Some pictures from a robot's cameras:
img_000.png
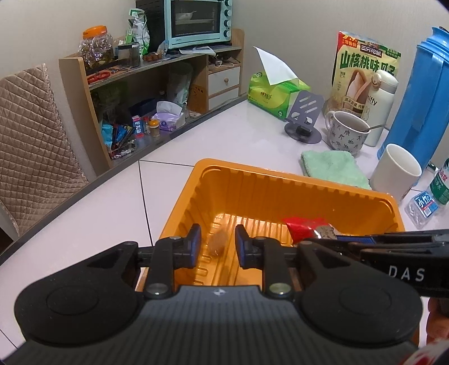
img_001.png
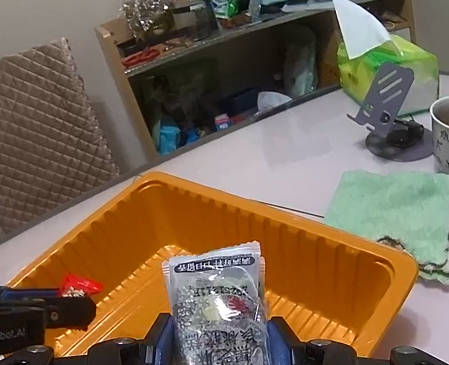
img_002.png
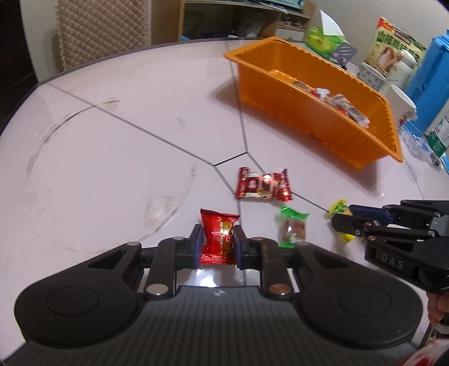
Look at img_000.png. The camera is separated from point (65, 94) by 30.2 inches.
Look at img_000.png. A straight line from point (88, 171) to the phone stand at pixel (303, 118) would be 47.7 inches long.
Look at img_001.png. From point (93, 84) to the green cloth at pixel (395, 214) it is 45.6 inches.
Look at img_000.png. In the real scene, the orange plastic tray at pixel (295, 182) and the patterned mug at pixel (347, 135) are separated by 8.4 inches, point to point.
